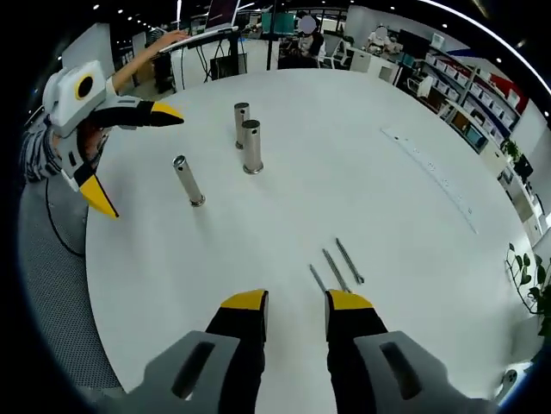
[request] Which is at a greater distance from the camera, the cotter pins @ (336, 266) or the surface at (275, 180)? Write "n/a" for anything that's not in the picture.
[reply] the surface at (275, 180)
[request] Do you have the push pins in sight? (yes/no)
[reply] no
